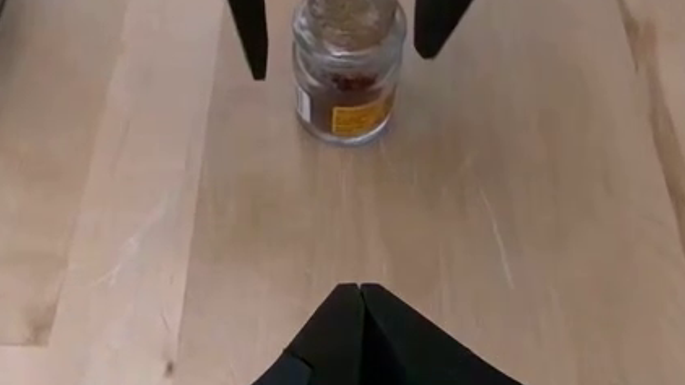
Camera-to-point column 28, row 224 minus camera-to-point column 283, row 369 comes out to thirteen centimetres.
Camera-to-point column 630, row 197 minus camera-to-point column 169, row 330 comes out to three centimetres.
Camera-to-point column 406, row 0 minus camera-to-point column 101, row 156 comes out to five centimetres.
